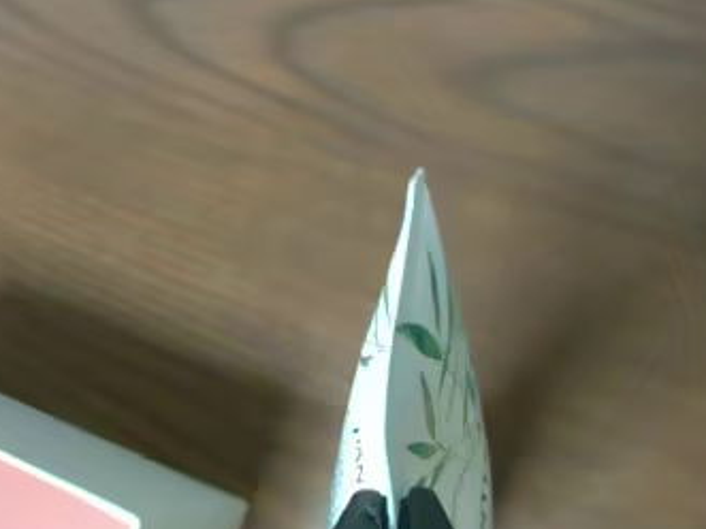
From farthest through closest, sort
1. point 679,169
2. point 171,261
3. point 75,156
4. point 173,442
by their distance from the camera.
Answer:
point 75,156 → point 171,261 → point 173,442 → point 679,169

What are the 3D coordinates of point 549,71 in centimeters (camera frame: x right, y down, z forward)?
(9.3, -9.1, 32.5)

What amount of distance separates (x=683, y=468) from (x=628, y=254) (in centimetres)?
9.0

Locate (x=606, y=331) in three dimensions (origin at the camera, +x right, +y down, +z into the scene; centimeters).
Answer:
(10.8, 2.8, 28.6)

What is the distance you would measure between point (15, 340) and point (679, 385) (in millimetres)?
315

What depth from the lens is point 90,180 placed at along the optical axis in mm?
372

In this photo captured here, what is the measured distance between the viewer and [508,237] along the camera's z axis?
30.8 centimetres

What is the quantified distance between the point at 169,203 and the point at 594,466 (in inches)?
9.29

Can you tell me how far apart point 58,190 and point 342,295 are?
6.65 inches

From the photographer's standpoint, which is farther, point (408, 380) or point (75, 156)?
point (75, 156)

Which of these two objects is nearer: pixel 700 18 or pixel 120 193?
pixel 700 18

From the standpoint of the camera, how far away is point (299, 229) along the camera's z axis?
334 mm

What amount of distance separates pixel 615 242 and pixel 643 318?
35 millimetres

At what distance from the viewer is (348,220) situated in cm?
32.9

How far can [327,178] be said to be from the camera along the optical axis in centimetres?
33.8

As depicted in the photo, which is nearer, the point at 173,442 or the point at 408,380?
the point at 408,380

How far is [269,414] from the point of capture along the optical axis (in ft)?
1.03

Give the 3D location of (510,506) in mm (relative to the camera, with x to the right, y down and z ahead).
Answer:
(65, 99, 277)

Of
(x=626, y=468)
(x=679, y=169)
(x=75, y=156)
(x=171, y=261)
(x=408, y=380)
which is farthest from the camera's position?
(x=75, y=156)

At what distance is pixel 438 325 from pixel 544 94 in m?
0.23

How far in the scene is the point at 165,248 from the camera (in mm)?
350

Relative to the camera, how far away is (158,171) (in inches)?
14.29

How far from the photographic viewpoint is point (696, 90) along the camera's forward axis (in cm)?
30.4
